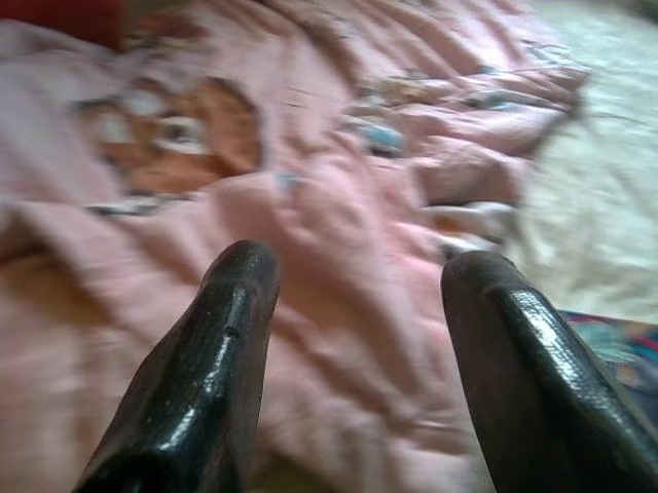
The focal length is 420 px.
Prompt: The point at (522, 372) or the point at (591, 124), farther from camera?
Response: point at (591, 124)

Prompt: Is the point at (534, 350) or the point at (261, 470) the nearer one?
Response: point at (534, 350)

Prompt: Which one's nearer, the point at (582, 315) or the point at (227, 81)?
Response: point at (582, 315)

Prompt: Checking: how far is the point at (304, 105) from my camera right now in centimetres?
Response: 48.5

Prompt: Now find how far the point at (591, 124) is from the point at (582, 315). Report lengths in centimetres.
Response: 42.0

